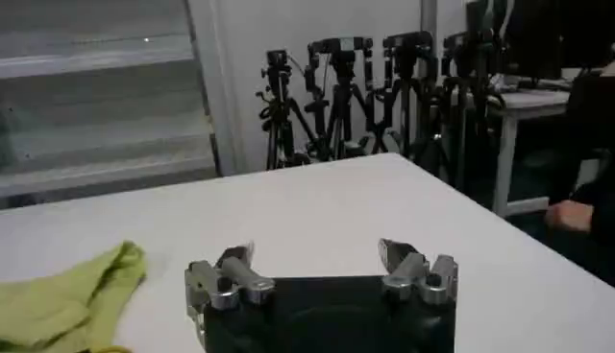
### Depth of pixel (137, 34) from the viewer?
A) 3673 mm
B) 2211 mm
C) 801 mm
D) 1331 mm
D)

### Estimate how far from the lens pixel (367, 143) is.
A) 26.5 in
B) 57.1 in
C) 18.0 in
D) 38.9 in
B)

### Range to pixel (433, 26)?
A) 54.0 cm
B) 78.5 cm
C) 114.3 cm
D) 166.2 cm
D)

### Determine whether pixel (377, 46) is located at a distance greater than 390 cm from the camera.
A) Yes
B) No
B)

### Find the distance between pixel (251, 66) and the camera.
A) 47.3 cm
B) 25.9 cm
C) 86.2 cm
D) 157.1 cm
D)

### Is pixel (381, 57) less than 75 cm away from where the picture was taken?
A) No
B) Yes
A)

